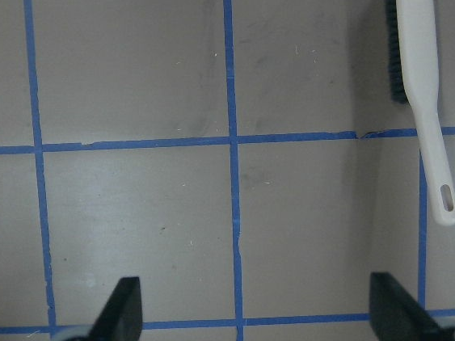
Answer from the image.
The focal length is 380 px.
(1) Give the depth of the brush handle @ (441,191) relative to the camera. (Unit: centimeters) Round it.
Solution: 40
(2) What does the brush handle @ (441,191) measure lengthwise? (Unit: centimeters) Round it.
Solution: 12
